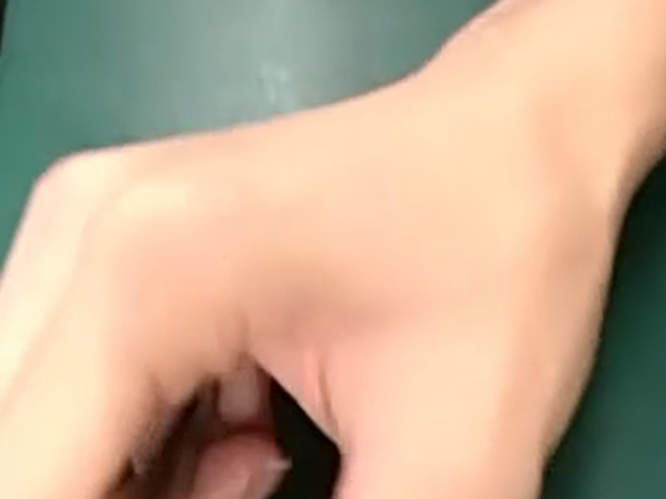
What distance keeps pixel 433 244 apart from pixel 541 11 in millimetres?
69

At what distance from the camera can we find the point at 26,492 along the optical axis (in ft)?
0.601

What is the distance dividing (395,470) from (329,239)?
36mm

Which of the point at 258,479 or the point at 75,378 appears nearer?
the point at 75,378

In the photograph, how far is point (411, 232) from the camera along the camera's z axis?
7.79 inches

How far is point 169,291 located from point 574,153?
0.080 metres

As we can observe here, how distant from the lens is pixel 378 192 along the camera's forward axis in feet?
0.658

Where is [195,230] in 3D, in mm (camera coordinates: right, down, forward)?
(-20, -3, 183)

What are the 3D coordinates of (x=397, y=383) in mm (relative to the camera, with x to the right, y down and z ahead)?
(10, 20, 197)

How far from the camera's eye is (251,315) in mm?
186

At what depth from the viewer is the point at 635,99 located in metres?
0.233

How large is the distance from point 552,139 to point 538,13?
3.6 centimetres

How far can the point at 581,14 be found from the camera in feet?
0.793

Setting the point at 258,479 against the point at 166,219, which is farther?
the point at 258,479

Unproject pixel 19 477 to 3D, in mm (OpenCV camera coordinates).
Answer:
(-46, 33, 183)

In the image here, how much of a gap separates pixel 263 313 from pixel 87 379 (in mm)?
27

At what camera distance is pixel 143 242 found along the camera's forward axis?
17.9cm

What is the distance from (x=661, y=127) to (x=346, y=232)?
0.253ft

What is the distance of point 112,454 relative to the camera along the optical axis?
0.607 feet

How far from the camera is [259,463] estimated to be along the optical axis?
0.227m
